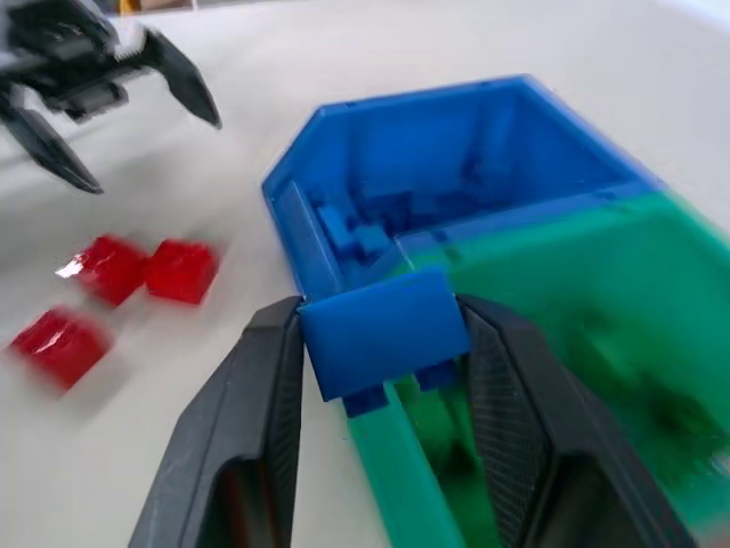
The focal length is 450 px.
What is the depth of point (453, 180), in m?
0.31
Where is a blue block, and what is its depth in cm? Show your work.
Position in the image: (384, 331)
Opposite edges: (311, 356), (458, 307)
Span in pixels = sqrt((458 - 311)**2 + (356 - 307)**2) = 155 px
Real span ~ 3.2 cm
Distance = focal length * real span / span in pixels = 450 * 3.2 / 155 = 9.3 cm
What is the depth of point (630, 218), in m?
0.20
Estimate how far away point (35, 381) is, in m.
0.23
